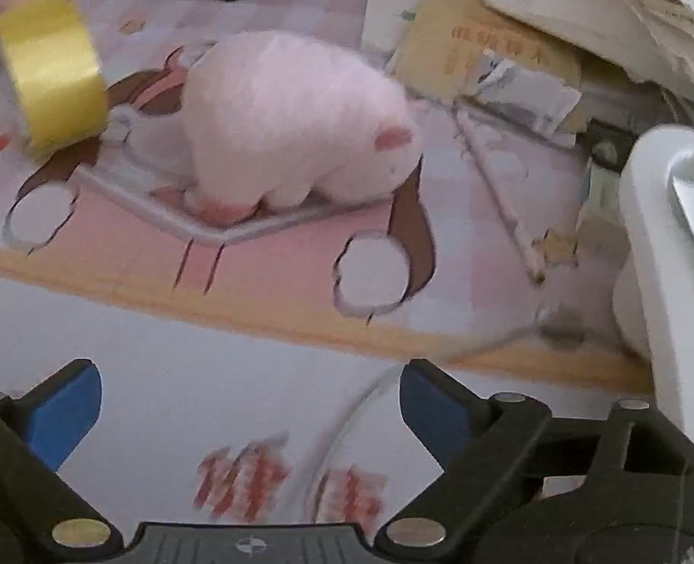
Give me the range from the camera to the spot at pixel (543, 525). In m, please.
0.061 meters

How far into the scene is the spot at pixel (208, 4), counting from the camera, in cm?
39.6 centimeters

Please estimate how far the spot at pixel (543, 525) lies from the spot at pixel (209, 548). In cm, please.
3.8 centimeters

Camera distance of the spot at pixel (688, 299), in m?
0.169 meters

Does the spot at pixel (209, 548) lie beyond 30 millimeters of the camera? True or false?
true

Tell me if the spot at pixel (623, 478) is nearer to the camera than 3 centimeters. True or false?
false

